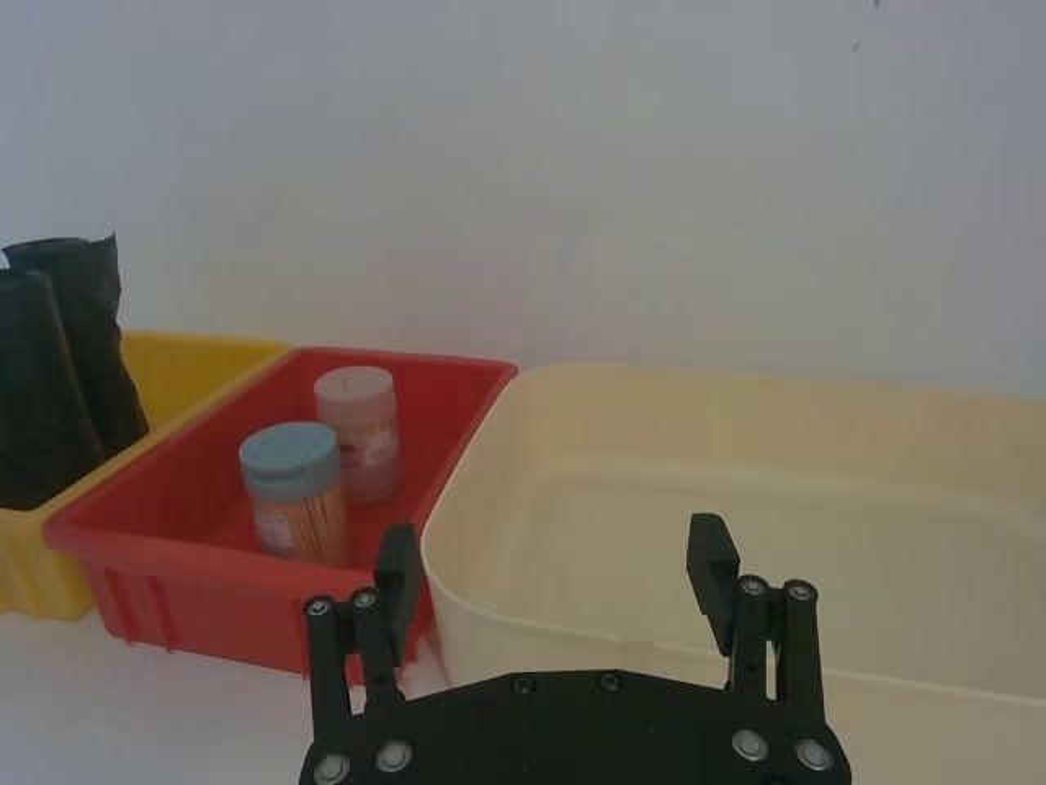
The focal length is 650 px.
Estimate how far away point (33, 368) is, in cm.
37.2
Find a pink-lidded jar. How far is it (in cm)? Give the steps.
Pixel: (357, 393)
Edges: (351, 366), (368, 501)
Size in the image = √((368 − 351)² + (501 − 366)²) = 136 px
Physical size ≈ 8.9 cm
Depth = focal length × physical size / size in the image = 650 × 8.9 / 136 = 42.5 cm
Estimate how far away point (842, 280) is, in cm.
47.8
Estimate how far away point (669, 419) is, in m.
0.454
